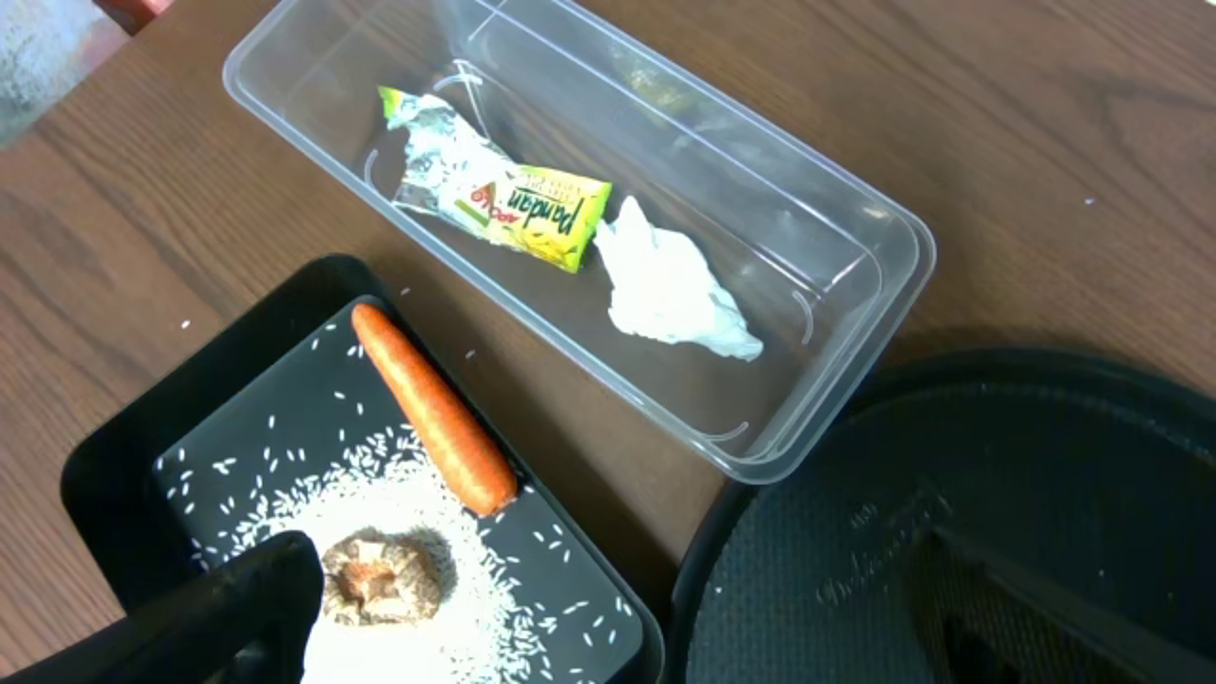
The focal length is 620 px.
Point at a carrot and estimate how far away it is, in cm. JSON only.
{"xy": [436, 407], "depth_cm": 31.8}
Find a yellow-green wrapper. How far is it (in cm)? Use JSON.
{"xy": [523, 190], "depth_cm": 35.1}
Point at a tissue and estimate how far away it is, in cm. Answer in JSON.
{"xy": [669, 295], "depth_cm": 31.6}
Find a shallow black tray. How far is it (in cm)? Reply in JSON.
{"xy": [114, 456], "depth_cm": 32.4}
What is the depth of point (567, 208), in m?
0.346
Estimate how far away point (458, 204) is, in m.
0.351
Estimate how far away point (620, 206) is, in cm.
36.4
